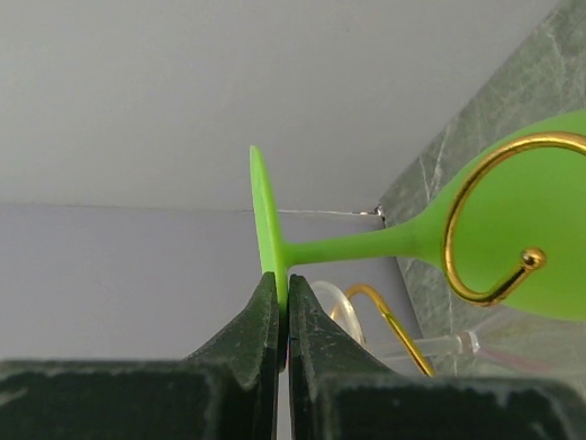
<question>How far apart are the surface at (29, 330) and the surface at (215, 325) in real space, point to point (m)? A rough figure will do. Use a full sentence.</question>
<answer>The segment joining the surface at (29, 330) and the surface at (215, 325) has a length of 0.21 meters.</answer>
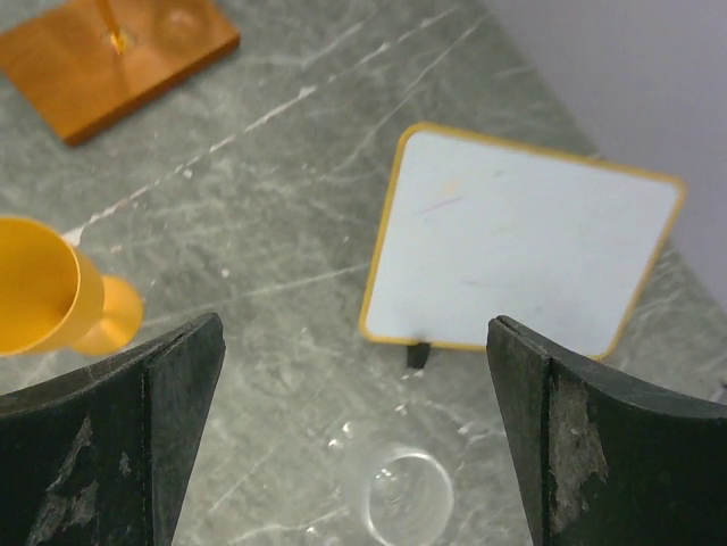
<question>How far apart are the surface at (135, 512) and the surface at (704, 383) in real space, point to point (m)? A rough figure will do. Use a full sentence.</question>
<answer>The segment joining the surface at (135, 512) and the surface at (704, 383) has a length of 0.67 meters.</answer>
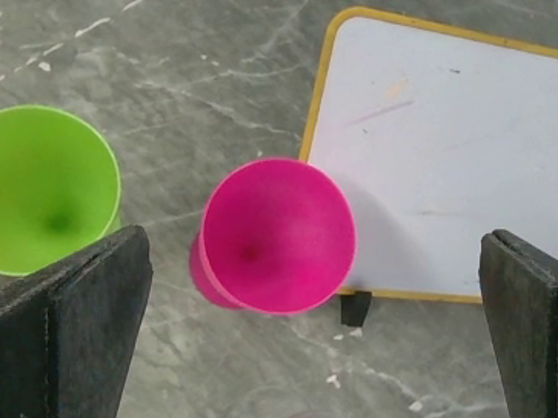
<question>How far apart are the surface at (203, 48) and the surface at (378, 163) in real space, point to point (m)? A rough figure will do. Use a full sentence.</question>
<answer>The segment joining the surface at (203, 48) and the surface at (378, 163) has a length of 0.18 meters.</answer>
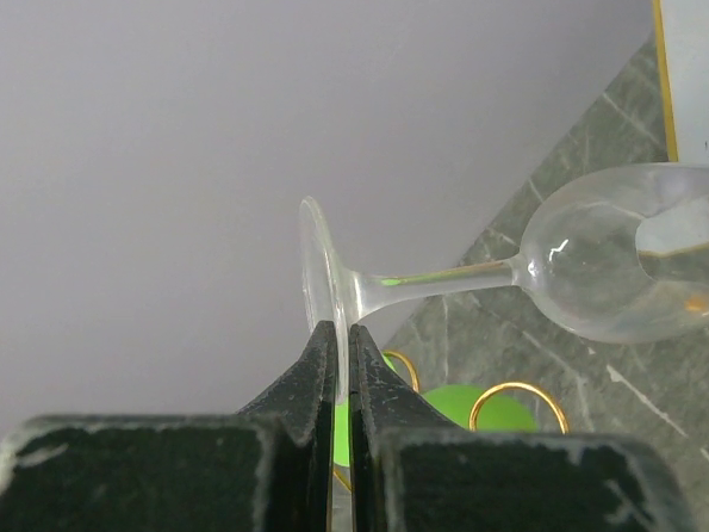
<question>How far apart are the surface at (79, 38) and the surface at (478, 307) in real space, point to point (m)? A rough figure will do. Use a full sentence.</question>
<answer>The segment joining the surface at (79, 38) and the surface at (478, 307) has a length of 0.56 meters.</answer>
